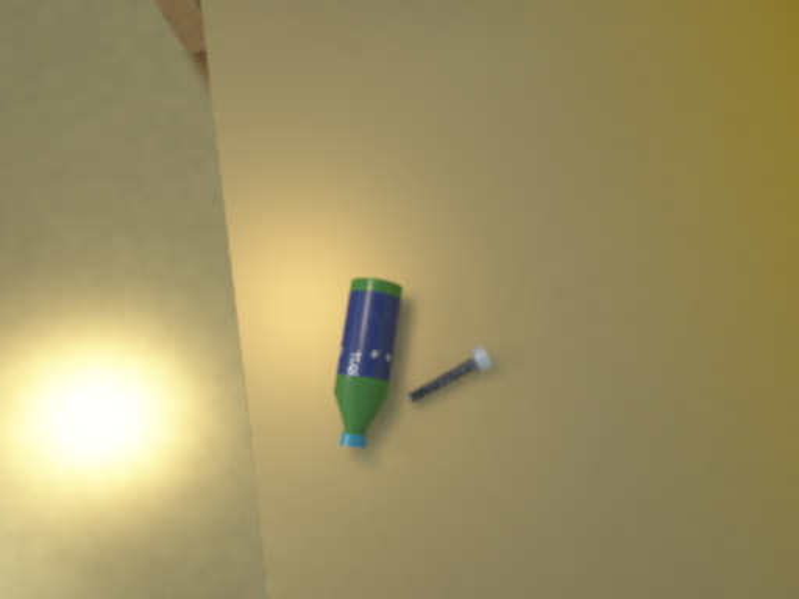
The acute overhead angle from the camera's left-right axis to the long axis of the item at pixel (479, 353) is 29 degrees.
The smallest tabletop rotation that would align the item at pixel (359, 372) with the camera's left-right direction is 82 degrees.
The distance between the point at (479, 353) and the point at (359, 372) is 14.1 cm.
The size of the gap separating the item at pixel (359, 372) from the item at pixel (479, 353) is 2.2 cm.
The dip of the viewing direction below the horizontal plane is 76 degrees.
